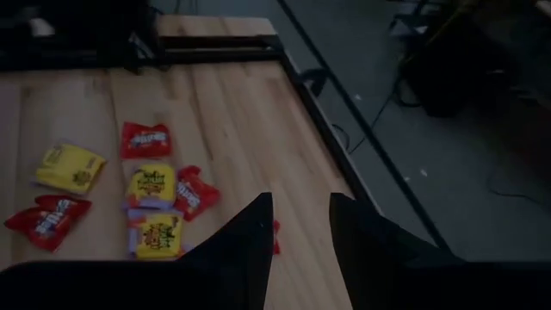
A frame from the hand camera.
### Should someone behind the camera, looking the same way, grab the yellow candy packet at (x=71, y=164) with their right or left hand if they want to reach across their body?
Right.

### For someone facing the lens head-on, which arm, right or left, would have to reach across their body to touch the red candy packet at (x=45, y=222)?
Left.

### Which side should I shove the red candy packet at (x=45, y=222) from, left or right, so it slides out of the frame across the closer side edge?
Right.

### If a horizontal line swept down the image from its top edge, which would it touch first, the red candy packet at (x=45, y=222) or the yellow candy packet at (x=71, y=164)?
The yellow candy packet.

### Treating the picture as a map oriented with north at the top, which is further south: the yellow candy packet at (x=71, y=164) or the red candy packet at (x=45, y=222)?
The red candy packet.

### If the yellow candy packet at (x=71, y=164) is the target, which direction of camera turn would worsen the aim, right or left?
Right.

